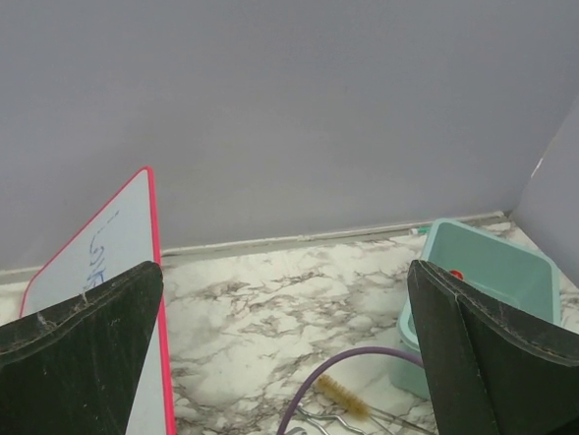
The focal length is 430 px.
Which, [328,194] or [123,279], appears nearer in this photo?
[123,279]

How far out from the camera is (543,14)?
2.269ft

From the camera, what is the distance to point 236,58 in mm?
605

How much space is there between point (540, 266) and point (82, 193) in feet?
2.497

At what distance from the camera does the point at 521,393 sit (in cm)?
7.3

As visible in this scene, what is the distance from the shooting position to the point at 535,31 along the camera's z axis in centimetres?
71.2

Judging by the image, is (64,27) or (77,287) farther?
(77,287)

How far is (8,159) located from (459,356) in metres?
0.688

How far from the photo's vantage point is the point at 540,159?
0.950m

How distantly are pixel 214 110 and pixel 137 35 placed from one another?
147mm

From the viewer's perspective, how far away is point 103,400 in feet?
0.348

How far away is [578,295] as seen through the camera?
0.841 metres

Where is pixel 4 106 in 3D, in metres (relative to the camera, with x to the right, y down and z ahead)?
(-0.372, -0.145, 0.568)

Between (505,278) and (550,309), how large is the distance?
12.7 centimetres

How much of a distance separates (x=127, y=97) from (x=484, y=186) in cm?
77.0

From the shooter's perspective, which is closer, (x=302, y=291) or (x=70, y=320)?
(x=70, y=320)

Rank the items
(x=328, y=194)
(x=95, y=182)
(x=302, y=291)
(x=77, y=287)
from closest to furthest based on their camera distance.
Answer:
1. (x=77, y=287)
2. (x=95, y=182)
3. (x=302, y=291)
4. (x=328, y=194)

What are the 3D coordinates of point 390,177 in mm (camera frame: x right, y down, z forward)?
(205, -80, 852)

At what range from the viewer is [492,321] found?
88mm

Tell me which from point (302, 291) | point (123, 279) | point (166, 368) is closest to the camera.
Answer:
point (123, 279)

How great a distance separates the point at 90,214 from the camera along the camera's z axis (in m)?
0.714

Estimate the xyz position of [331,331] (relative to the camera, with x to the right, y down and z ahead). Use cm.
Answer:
(7.2, 19.0, 71.1)

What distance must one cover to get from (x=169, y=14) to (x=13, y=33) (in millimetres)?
183
